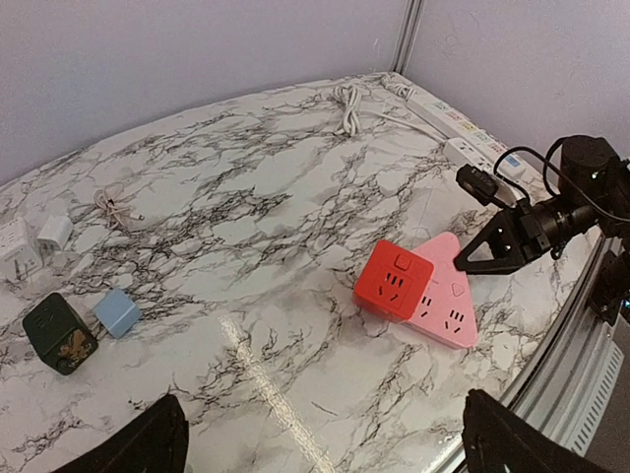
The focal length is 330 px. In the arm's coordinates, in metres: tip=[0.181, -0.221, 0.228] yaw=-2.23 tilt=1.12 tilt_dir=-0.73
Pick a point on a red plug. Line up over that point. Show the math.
Red plug: at (395, 278)
Spot straight below the gripper: (288, 454)
Error right in the image ≈ 0.085 m
Error up in the image ≈ 0.145 m
Image right, in the arm's axes = (cos(yaw), sin(yaw)) = (cos(-2.23), sin(-2.23)) = (-0.612, -0.790)
Image up, in the arm's axes = (-sin(yaw), cos(yaw)) = (0.790, -0.612)
Move = error right × image right + error up × image up = 0.085 × (-0.612, -0.790) + 0.145 × (0.790, -0.612) = (0.063, -0.156) m
New position = tip + move = (0.181, -0.221) + (0.063, -0.156) = (0.244, -0.377) m
Distance to move = √(0.063² + (-0.156)²) = 0.168 m
Lined up to begin with (within 0.02 m)? 0.168 ≥ 0.02, so no
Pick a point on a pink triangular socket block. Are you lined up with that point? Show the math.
Pink triangular socket block: at (443, 315)
Spot straight below the gripper: (288, 454)
Error right in the image ≈ 0.159 m
Error up in the image ≈ 0.136 m
Image right, in the arm's axes = (cos(yaw), sin(yaw)) = (cos(-2.23), sin(-2.23)) = (-0.612, -0.790)
Image up, in the arm's axes = (-sin(yaw), cos(yaw)) = (0.790, -0.612)
Move = error right × image right + error up × image up = 0.159 × (-0.612, -0.790) + 0.136 × (0.790, -0.612) = (0.010, -0.209) m
New position = tip + move = (0.181, -0.221) + (0.010, -0.209) = (0.191, -0.430) m
Distance to move = √(0.010² + (-0.209)²) = 0.209 m
Lined up (within 0.02 m)? 0.209 ≥ 0.02, so no
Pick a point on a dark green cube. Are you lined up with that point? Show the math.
Dark green cube: at (62, 340)
Spot straight below the gripper: (288, 454)
Error right in the image ≈ -0.223 m
Error up in the image ≈ 0.065 m
Image right, in the arm's axes = (cos(yaw), sin(yaw)) = (cos(-2.23), sin(-2.23)) = (-0.612, -0.790)
Image up, in the arm's axes = (-sin(yaw), cos(yaw)) = (0.790, -0.612)
Move = error right × image right + error up × image up = -0.223 × (-0.612, -0.790) + 0.065 × (0.790, -0.612) = (0.188, 0.136) m
New position = tip + move = (0.181, -0.221) + (0.188, 0.136) = (0.369, -0.085) m
Distance to move = √(0.188² + 0.136²) = 0.232 m
Lined up (within 0.02 m)? 0.232 ≥ 0.02, so no
